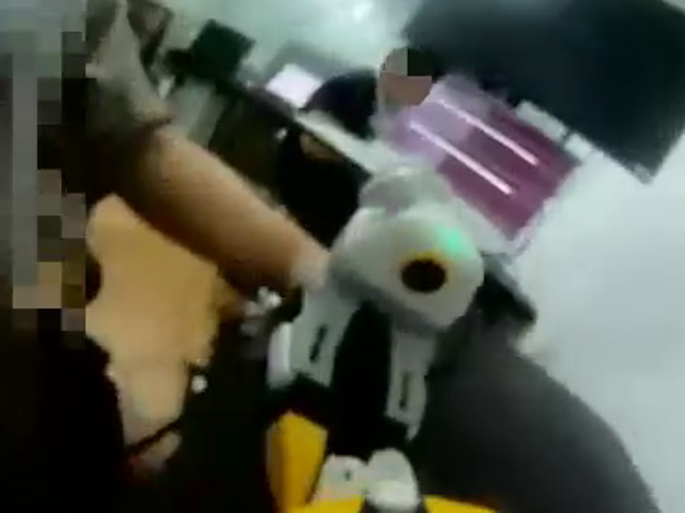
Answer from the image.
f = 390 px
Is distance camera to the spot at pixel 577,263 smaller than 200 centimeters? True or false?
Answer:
True.
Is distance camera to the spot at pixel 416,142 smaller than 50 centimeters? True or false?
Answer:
False.
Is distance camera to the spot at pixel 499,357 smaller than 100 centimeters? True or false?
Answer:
True.
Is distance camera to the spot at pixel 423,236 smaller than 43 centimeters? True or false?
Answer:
True.
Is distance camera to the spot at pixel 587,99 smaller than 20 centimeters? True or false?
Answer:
False.
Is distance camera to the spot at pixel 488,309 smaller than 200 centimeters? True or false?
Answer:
True.
